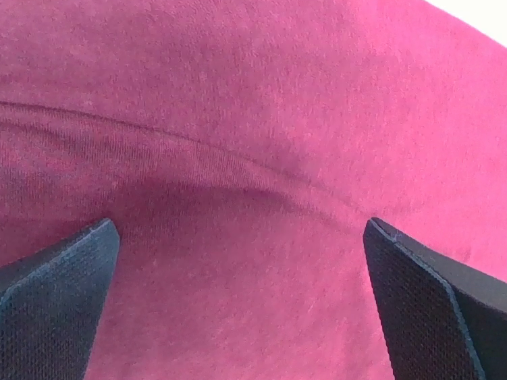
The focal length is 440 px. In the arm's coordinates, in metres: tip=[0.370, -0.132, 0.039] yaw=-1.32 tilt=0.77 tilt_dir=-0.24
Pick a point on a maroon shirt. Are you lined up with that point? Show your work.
Maroon shirt: at (180, 79)
Spot straight below the gripper: (220, 214)
Gap right in the image ≈ -0.013 m
Gap up in the image ≈ 0.050 m
Image right, in the arm's axes = (cos(yaw), sin(yaw)) = (cos(-1.32), sin(-1.32)) = (0.248, -0.969)
Image up, in the arm's axes = (-sin(yaw), cos(yaw)) = (0.969, 0.248)
Move = gap right × image right + gap up × image up = -0.013 × (0.248, -0.969) + 0.050 × (0.969, 0.248) = (0.045, 0.025) m
Target = tip + move = (0.370, -0.132) + (0.045, 0.025) = (0.415, -0.107) m
Length of the move = √(0.045² + 0.025²) = 0.051 m
Lined up (within 0.02 m)? 0.051 ≥ 0.02, so no
